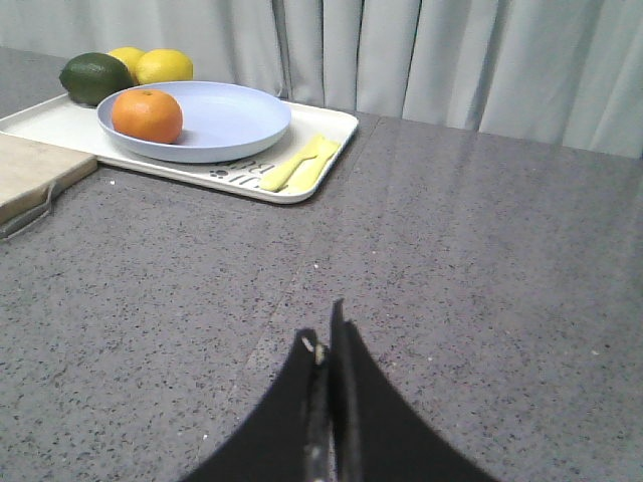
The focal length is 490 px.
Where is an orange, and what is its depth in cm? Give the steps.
Position in the image: (146, 114)
Edge pixels: (143, 138), (153, 89)
Size in pixels = sqrt((153 - 143)^2 + (138 - 89)^2) = 50 px
Actual size ≈ 5.6 cm
Distance = focal length * actual size / size in pixels = 490 * 5.6 / 50 = 54.9 cm
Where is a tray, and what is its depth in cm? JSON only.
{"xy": [58, 123], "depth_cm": 60.0}
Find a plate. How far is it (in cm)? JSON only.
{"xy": [233, 121], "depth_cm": 66.1}
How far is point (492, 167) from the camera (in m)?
0.614
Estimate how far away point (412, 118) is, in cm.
73.7
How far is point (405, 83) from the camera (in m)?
0.719
